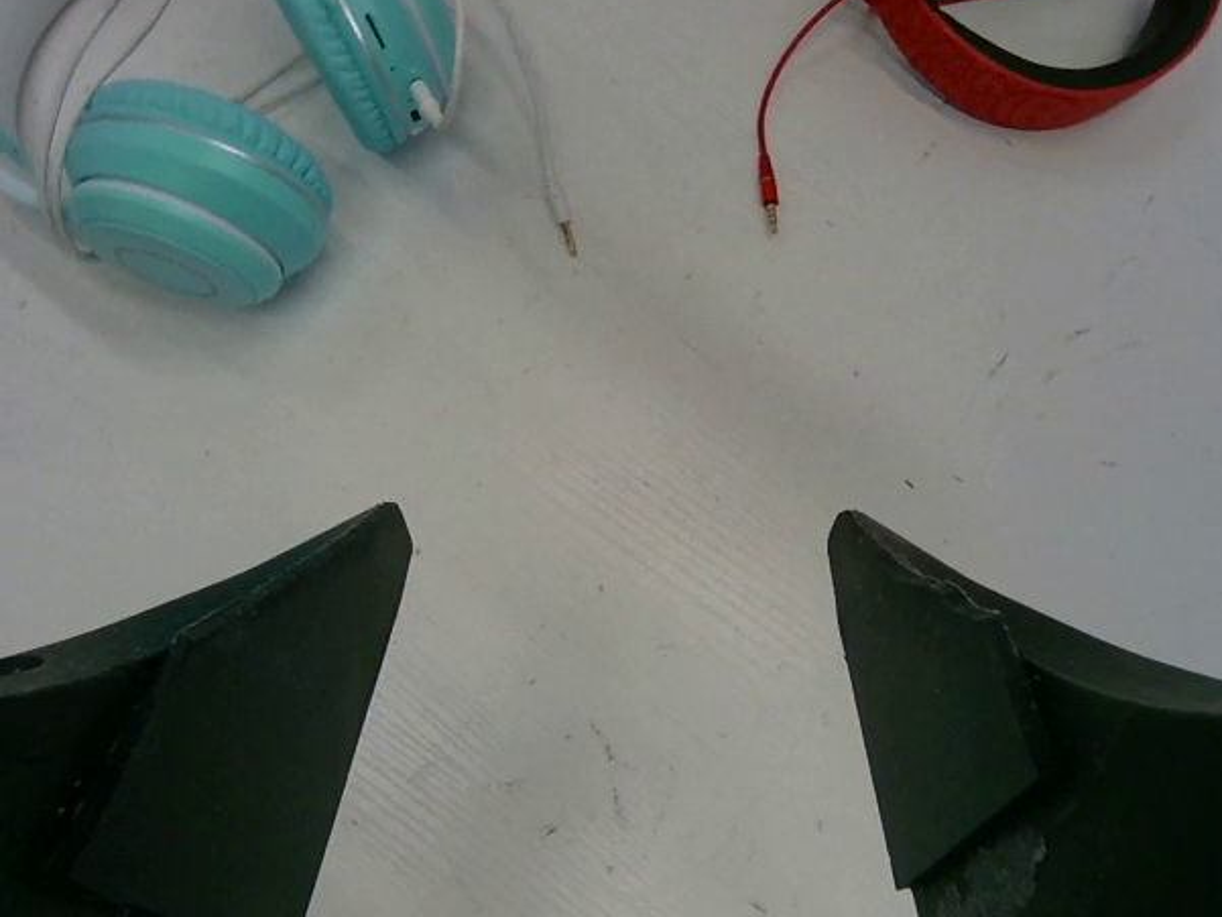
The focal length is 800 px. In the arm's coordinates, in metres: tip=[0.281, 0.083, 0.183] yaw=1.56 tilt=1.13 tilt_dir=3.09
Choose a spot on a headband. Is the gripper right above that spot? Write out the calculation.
Headband: at (987, 82)
Spot straight below the gripper: (590, 585)
Offset right in the image ≈ 0.164 m
Offset up in the image ≈ 0.215 m
Image right, in the arm's axes = (cos(yaw), sin(yaw)) = (cos(1.56), sin(1.56)) = (0.011, 1.000)
Image up, in the arm's axes = (-sin(yaw), cos(yaw)) = (-1.000, 0.011)
Move = offset right * image right + offset up * image up = 0.164 * (0.011, 1.000) + 0.215 * (-1.000, 0.011) = (-0.213, 0.166) m
Target = tip + move = (0.281, 0.083) + (-0.213, 0.166) = (0.068, 0.249) m
Length of the move = sqrt((-0.213)^2 + 0.166^2) = 0.270 m
Lined up (within 0.02 m)? 0.270 >= 0.02, so no
